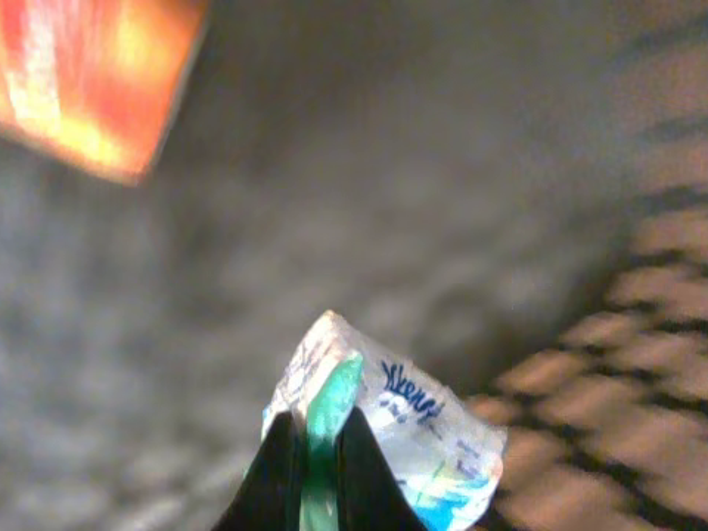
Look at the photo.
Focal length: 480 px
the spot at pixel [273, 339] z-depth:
7 inches
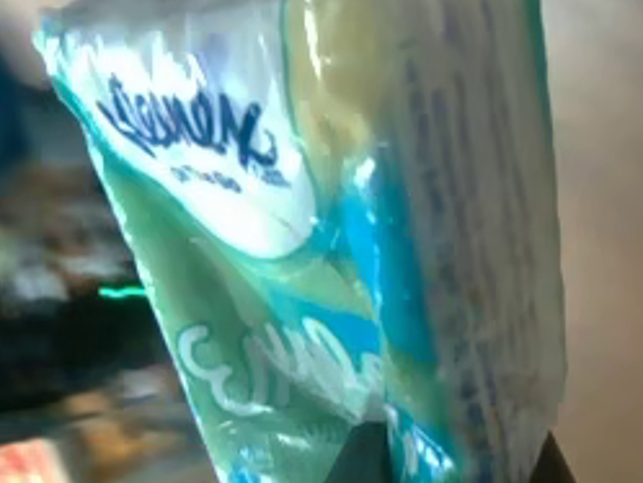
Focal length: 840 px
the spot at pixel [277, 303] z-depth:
4 inches
